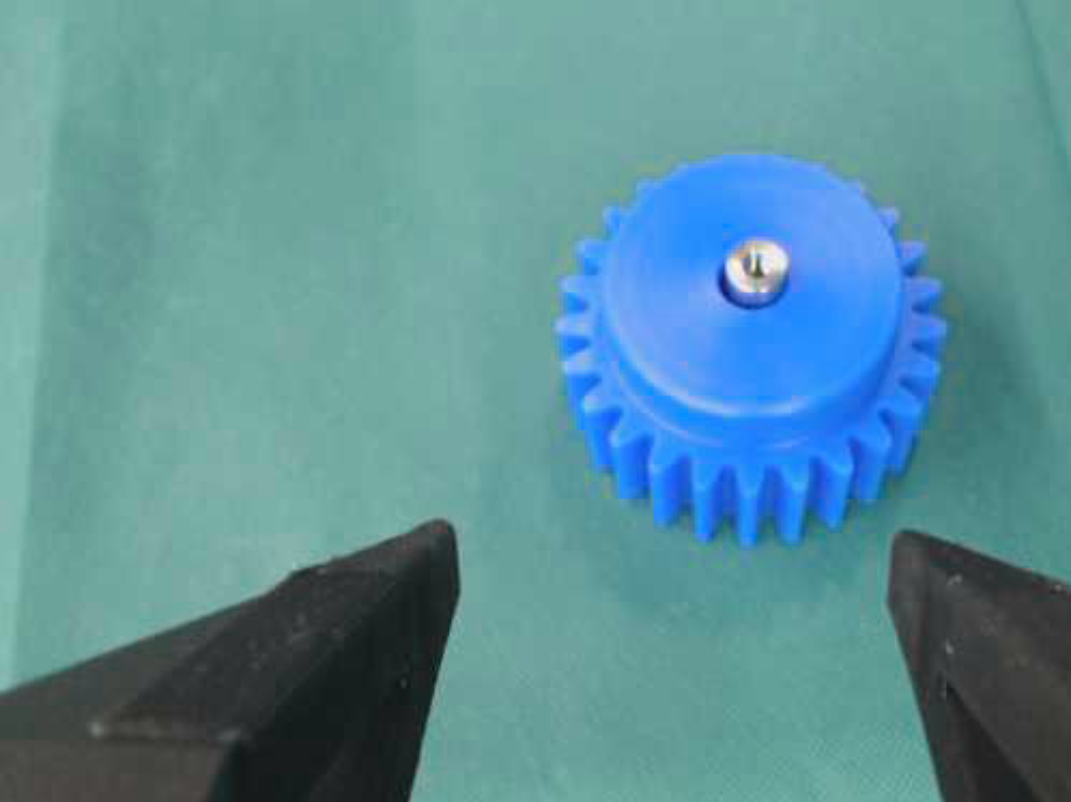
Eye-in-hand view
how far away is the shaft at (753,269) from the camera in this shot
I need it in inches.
Around 10.6 in.
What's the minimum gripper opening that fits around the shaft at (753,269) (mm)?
Around 12 mm.
